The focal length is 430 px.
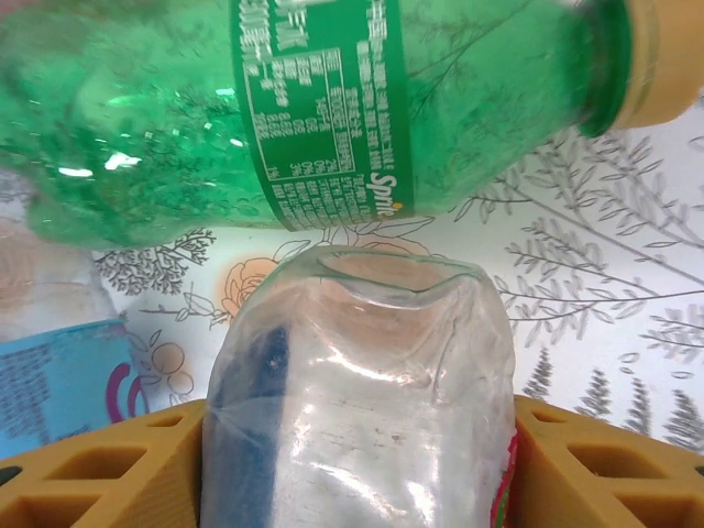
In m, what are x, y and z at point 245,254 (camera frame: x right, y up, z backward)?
(-0.036, 0.003, -0.147)

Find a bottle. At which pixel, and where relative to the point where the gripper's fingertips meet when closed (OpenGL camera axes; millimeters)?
(358, 396), offset (0, 13, 26)

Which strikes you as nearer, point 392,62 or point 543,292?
point 392,62

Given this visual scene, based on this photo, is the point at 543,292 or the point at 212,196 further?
the point at 543,292

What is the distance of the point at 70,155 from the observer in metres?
0.09

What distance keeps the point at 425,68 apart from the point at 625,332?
0.360 feet

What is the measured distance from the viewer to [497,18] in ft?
0.27

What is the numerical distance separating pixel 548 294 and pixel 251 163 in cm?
10.1

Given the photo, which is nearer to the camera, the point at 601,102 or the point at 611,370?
the point at 601,102

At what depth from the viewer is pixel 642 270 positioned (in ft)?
0.44

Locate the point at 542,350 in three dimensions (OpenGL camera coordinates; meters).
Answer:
(0.061, -0.028, -0.140)

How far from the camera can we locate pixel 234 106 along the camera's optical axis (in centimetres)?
8.2

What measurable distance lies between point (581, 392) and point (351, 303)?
10.5 cm

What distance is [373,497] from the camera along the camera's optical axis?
0.06 meters

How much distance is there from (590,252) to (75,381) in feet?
0.49

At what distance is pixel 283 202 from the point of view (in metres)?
0.09

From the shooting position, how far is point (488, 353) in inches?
2.87

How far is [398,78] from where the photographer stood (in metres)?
0.08
